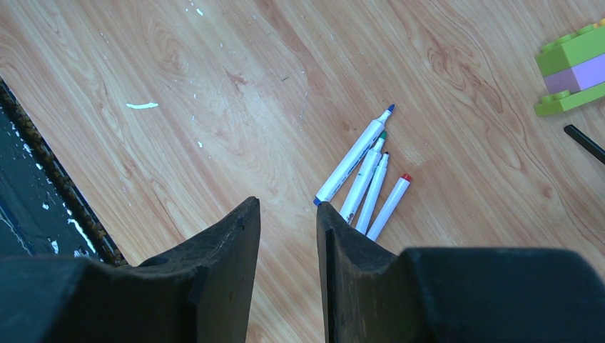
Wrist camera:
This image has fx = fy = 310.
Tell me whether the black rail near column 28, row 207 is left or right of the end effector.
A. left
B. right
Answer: A.
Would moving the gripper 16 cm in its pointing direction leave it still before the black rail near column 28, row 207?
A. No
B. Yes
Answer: A.
